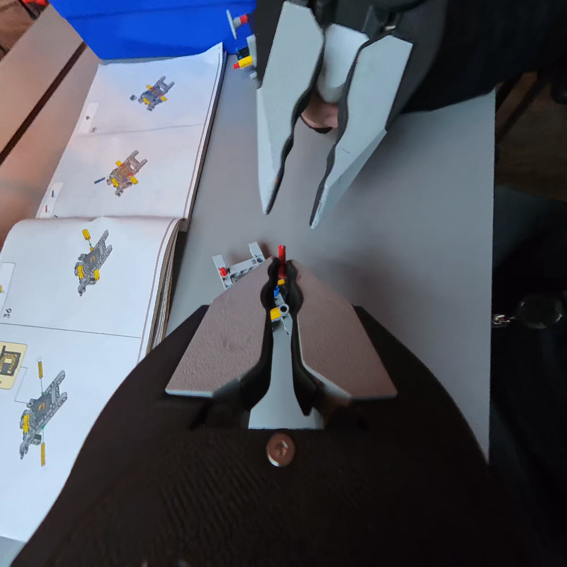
**Can you measure the red axle at x=281, y=256 to pixel x=17, y=527?
[A] 277mm
[B] 657mm
[C] 427mm**
[A]

**hey which is further back, pixel x=3, y=520 or the red axle at x=281, y=256
[A] the red axle at x=281, y=256
[B] pixel x=3, y=520**
[B]

**what is distance of pixel x=384, y=241 to the camera
[A] 70mm
[B] 119mm
[C] 204mm
[D] 349mm**
[C]

**How far into the scene is pixel x=69, y=441, counting from the camera?
[A] 20mm
[B] 43mm
[C] 89mm
[D] 187mm**
[D]

**What's the depth to pixel x=97, y=159?
[A] 500mm
[B] 95mm
[C] 288mm
[D] 166mm**
[C]

**Which one is closer to the lens, pixel x=91, y=141 or pixel x=137, y=260, in this image?
[A] pixel x=91, y=141
[B] pixel x=137, y=260**
[B]

